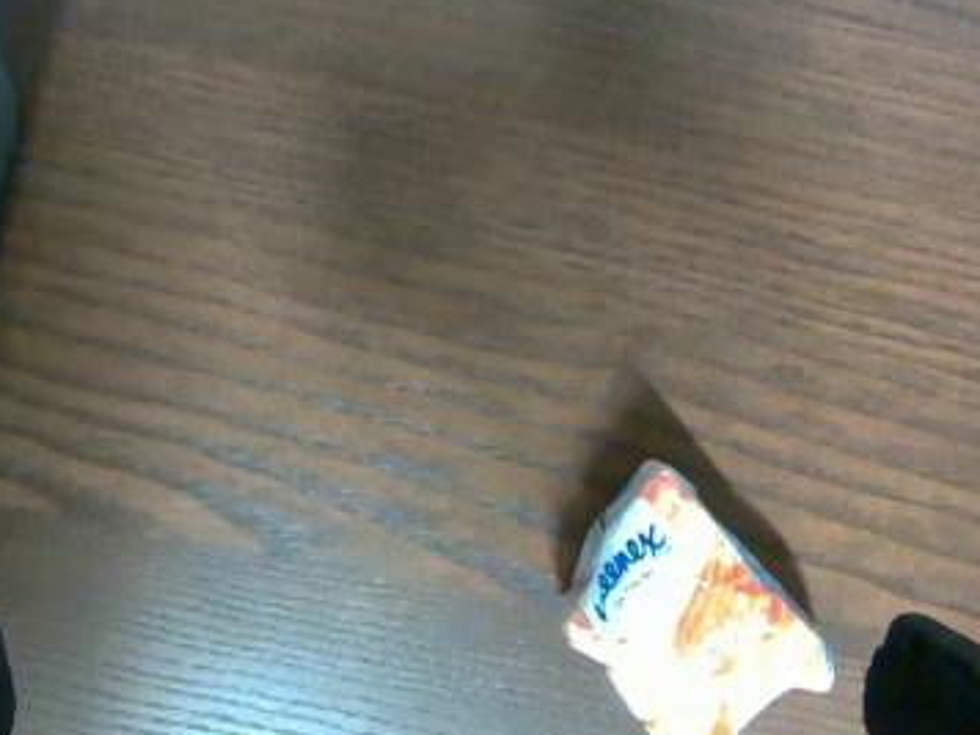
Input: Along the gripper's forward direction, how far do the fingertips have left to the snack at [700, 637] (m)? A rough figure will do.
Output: around 0.09 m
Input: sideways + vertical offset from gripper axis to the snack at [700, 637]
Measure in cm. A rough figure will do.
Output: 6 cm right, 8 cm down
